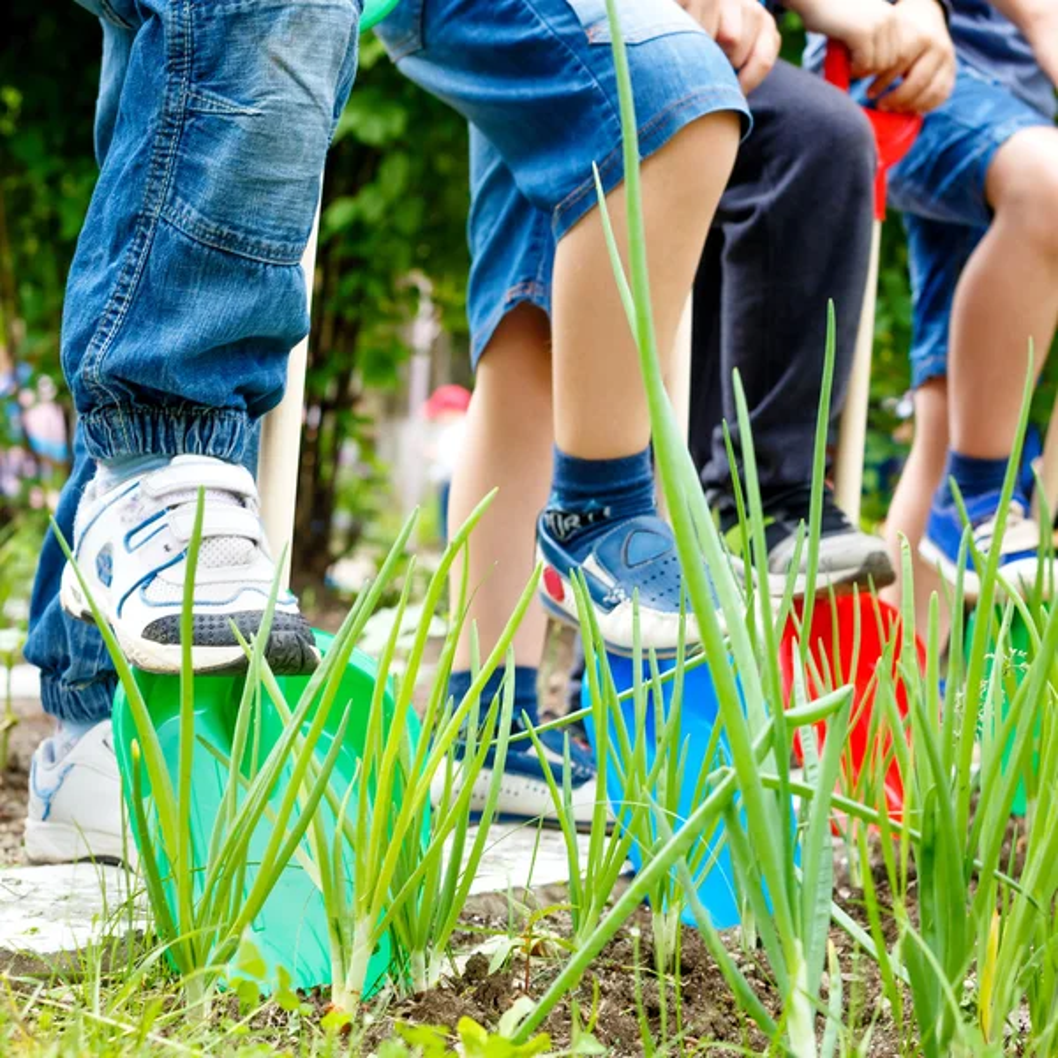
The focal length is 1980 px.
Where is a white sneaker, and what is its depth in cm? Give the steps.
Location: (157, 568)
Edge pixels: (85, 494), (314, 667)
Span in pixels = sqrt((314 - 85)^2 + (667 - 494)^2) = 287 px
Real span ≈ 16.3 cm
Distance from the camera = focal length * real span / span in pixels = 1980 * 16.3 / 287 = 112.5 cm
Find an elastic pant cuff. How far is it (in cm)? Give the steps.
Location: (166, 432)
Edge pixels: (83, 429), (249, 432)
Span in pixels = sqrt((249 - 83)^2 + (432 - 429)^2) = 166 px
Real span ≈ 9.7 cm
Distance from the camera = focal length * real span / span in pixels = 1980 * 9.7 / 166 = 115.7 cm
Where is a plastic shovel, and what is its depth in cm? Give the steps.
Location: (864, 344)
Edge pixels: (847, 52), (854, 524)
Span in pixels = sqrt((854 - 847)^2 + (524 - 52)^2) = 472 px
Real span ≈ 40.2 cm
Distance from the camera = focal length * real span / span in pixels = 1980 * 40.2 / 472 = 168.6 cm
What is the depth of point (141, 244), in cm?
113.2
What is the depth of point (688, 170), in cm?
131.4
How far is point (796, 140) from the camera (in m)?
1.55
